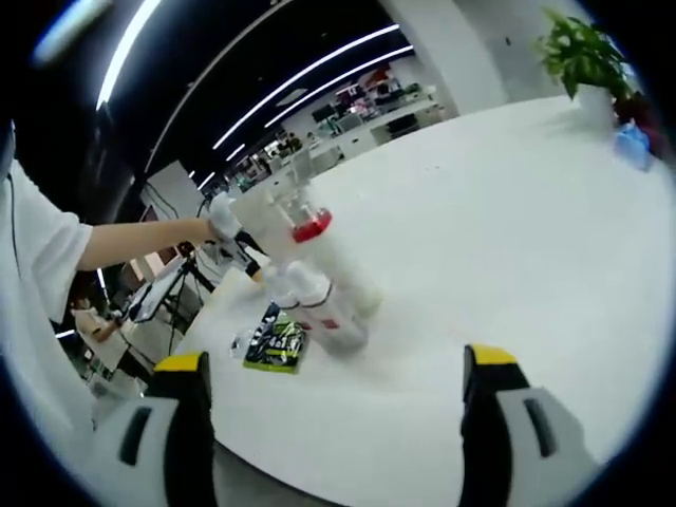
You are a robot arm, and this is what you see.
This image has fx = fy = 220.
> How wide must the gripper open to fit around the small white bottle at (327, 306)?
1.4 inches
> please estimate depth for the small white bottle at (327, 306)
7.5 inches
